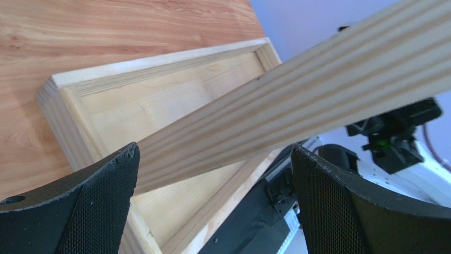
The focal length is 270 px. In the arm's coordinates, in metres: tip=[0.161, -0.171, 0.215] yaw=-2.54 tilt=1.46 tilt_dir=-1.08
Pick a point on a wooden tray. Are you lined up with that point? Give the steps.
Wooden tray: at (110, 102)
Going straight down, the gripper lands at: (74, 206)
Error right in the picture ≈ 0.010 m
Error up in the picture ≈ 0.131 m
Picture right, in the arm's axes = (cos(yaw), sin(yaw)) = (cos(-2.54), sin(-2.54)) = (-0.824, -0.566)
Picture up, in the arm's axes = (-sin(yaw), cos(yaw)) = (0.566, -0.824)
Move = error right * picture right + error up * picture up = 0.010 * (-0.824, -0.566) + 0.131 * (0.566, -0.824) = (0.066, -0.114) m
Target = tip + move = (0.161, -0.171) + (0.066, -0.114) = (0.227, -0.285) m
Distance to move = sqrt(0.066^2 + (-0.114)^2) = 0.132 m
Lined up (within 0.02 m)? 0.132 >= 0.02, so no
